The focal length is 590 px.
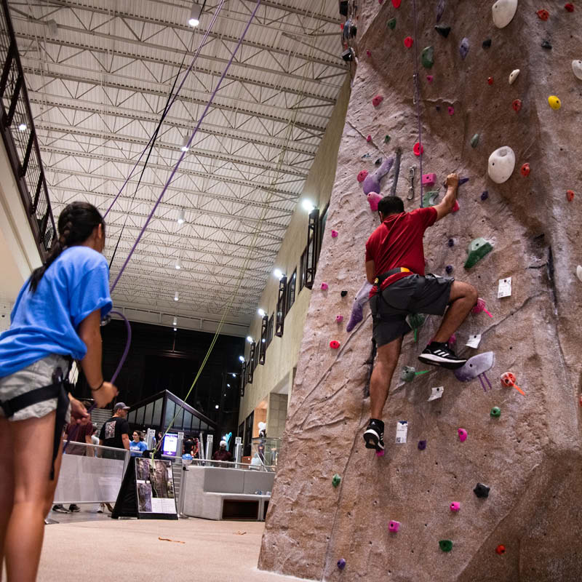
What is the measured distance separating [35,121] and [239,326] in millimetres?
15447

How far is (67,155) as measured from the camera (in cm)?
1459

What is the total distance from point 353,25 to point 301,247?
10.00 metres

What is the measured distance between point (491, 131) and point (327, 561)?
247cm

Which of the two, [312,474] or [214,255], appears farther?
[214,255]

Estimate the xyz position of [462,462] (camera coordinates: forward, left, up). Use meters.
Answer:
(2.76, -0.80, -0.80)

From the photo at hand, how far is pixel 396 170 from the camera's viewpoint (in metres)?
3.83

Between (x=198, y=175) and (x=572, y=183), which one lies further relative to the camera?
(x=198, y=175)

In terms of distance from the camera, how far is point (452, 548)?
2.62 metres

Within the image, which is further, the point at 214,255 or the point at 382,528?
the point at 214,255

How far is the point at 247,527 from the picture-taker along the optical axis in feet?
22.9

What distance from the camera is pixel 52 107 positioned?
12867 mm

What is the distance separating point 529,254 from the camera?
2922 millimetres

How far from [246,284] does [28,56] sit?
12.5 metres

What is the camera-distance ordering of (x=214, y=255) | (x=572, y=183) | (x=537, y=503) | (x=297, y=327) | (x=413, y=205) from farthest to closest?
1. (x=214, y=255)
2. (x=297, y=327)
3. (x=413, y=205)
4. (x=572, y=183)
5. (x=537, y=503)

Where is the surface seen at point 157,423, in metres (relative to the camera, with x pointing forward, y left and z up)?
(24.84, 5.63, -5.60)

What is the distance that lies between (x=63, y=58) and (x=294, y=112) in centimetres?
475

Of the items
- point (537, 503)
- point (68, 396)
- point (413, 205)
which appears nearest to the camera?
point (68, 396)

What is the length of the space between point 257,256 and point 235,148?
6.34m

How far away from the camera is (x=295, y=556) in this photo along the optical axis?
312 centimetres

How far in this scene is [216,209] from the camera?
55.8 feet

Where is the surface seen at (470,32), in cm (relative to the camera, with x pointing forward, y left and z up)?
(350, -107, 154)

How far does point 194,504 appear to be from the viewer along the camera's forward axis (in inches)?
340
